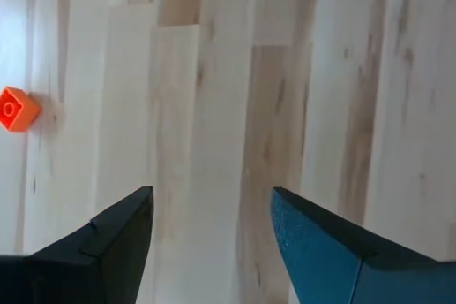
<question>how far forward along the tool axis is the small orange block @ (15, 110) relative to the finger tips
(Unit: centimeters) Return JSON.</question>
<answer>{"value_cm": 17.0}</answer>
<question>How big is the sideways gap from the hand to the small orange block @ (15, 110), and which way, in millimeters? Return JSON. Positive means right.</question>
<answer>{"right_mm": -178}</answer>
